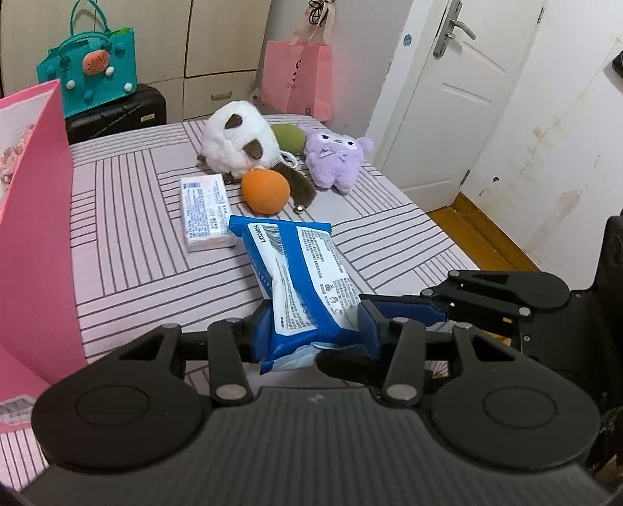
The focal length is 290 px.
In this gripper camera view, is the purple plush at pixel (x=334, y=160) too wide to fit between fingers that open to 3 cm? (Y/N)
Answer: Y.
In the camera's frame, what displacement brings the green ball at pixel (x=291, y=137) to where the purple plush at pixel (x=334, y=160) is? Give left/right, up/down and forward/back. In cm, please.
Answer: right 4.8, down 3.4, back 1.9
